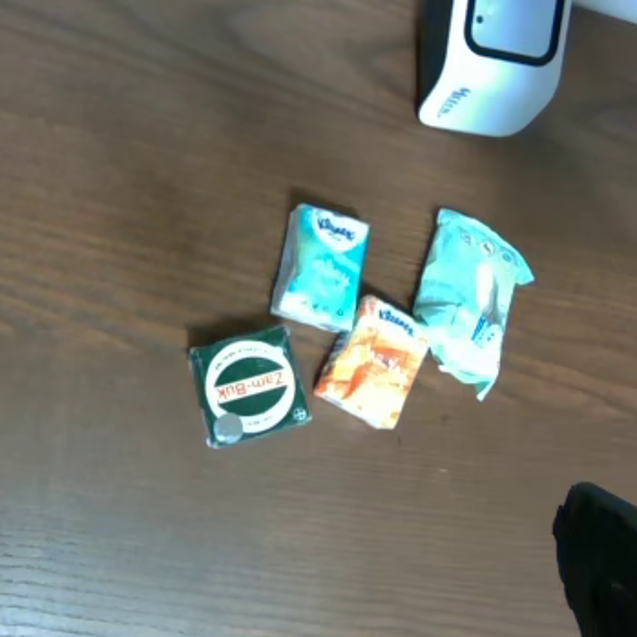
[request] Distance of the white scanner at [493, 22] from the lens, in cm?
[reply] about 40.1 cm
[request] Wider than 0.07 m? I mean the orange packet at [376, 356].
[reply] no
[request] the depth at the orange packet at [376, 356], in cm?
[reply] about 37.6 cm
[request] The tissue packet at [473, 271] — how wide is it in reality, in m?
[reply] about 0.060 m
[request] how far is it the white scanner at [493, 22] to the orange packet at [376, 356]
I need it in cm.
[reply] about 24.2 cm
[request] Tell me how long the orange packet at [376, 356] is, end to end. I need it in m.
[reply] about 0.075 m
